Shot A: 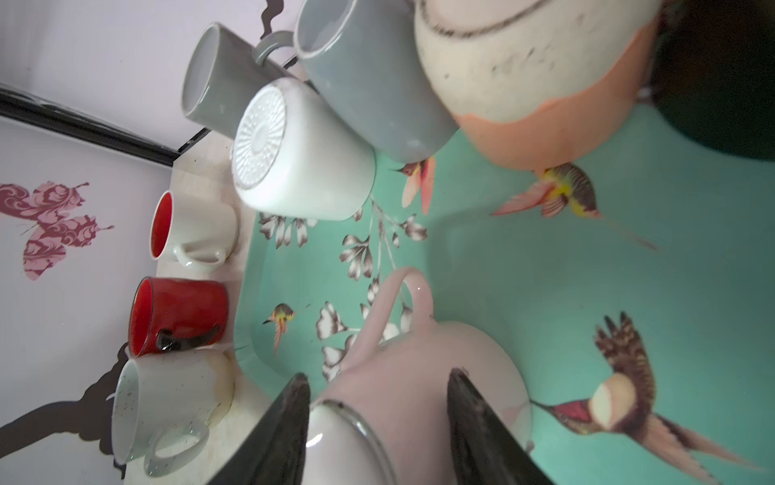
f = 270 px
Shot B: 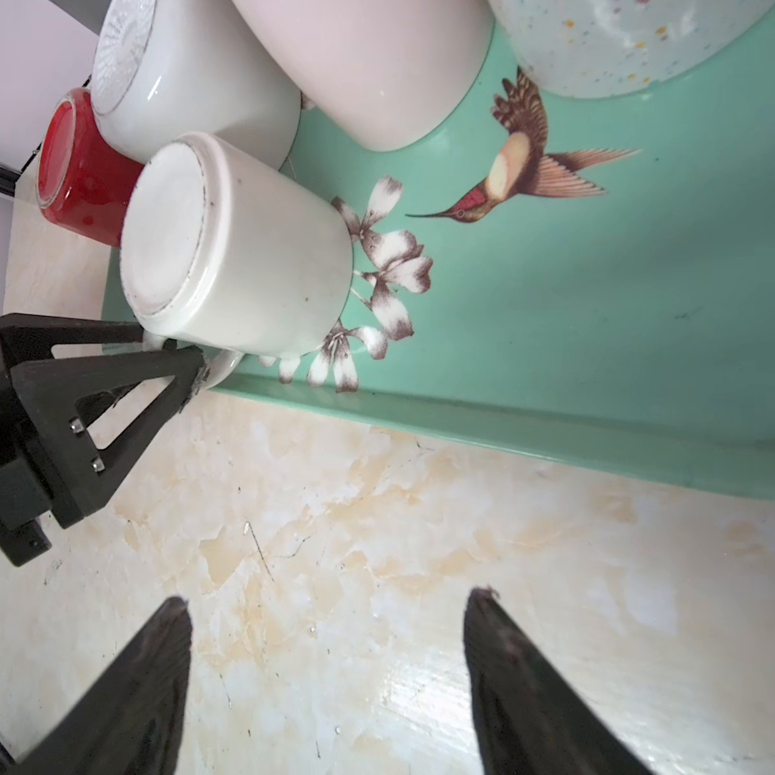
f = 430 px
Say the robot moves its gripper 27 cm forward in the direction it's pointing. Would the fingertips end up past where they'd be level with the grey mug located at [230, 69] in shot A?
yes
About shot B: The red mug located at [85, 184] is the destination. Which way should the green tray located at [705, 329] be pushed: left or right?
left
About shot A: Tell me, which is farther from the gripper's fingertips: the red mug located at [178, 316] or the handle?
red mug
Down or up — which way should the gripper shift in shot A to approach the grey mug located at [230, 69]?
up
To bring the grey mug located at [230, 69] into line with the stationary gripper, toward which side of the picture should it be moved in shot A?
right
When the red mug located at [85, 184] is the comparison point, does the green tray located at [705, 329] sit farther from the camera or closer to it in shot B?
closer
